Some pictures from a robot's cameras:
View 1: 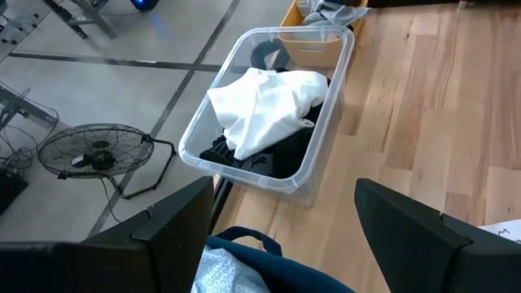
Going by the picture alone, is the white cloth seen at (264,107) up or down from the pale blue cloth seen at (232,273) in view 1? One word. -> up
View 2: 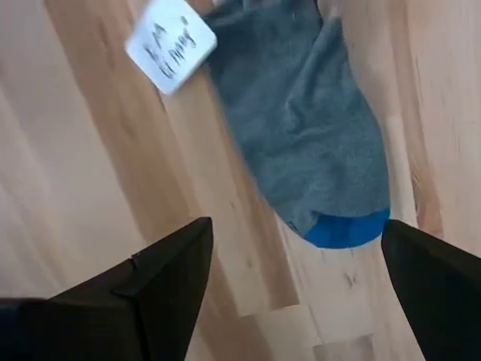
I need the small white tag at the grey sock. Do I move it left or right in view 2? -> right
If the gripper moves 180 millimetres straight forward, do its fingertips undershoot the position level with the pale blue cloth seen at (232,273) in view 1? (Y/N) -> N
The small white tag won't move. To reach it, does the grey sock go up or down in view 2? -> up
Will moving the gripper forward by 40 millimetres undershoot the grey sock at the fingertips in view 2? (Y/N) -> Y
